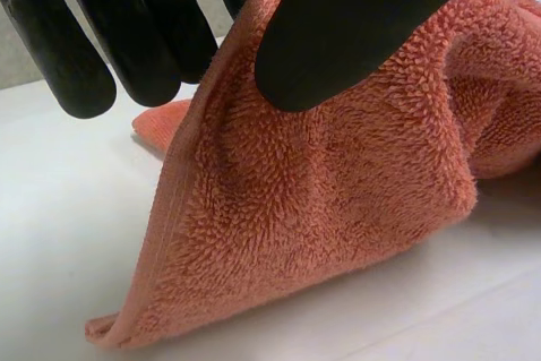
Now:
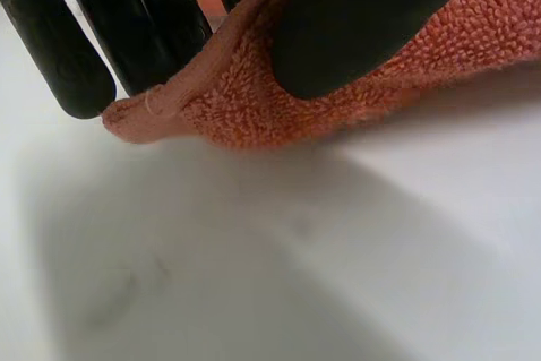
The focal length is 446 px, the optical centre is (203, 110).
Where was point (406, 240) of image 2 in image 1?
out of view
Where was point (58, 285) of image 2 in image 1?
out of view
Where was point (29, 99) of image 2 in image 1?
[147, 196]
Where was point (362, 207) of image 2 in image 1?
out of view
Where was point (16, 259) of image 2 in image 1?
out of view
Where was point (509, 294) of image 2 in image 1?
out of view
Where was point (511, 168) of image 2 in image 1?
out of view
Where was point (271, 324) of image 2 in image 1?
out of view
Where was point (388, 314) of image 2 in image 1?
out of view
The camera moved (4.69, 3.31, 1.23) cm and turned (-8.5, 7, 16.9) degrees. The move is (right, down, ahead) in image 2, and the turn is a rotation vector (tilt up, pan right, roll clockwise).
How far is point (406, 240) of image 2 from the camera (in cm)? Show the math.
Match in image 1: out of view, so can't triangulate
Estimated depth ≈ 10.3 cm
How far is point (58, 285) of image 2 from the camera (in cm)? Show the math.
Match in image 1: out of view, so can't triangulate
Estimated depth ≈ 13.3 cm
